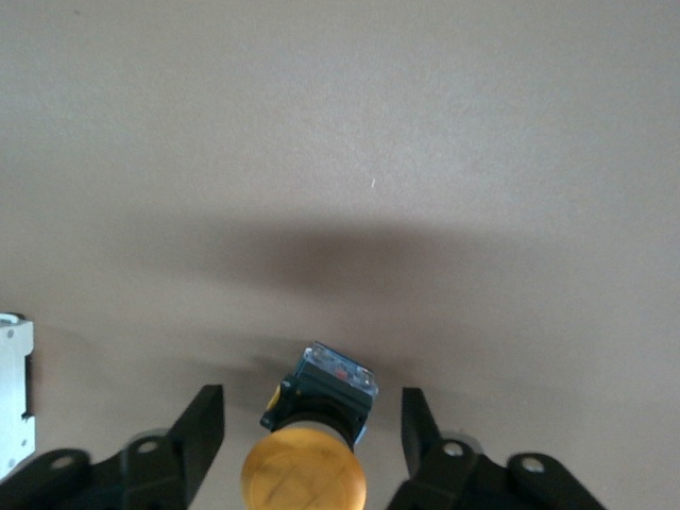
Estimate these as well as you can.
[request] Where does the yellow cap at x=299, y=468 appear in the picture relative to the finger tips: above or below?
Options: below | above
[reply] below
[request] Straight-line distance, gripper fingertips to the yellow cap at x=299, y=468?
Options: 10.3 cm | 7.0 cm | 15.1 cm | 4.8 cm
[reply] 4.8 cm
